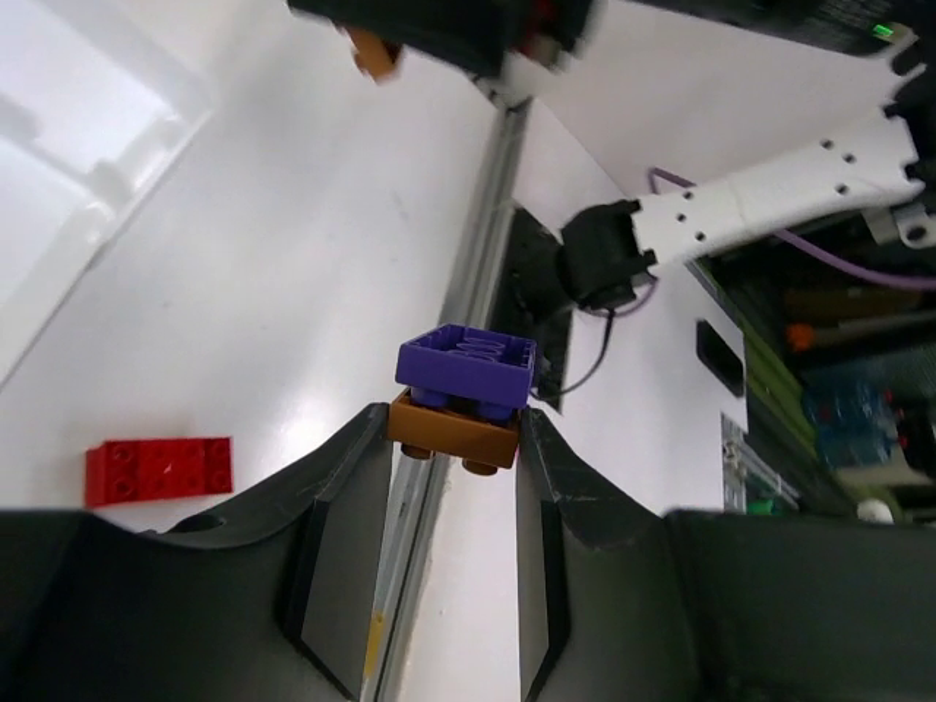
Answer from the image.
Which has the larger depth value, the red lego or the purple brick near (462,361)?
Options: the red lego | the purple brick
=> the red lego
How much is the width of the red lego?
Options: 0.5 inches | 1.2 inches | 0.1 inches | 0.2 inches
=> 1.2 inches
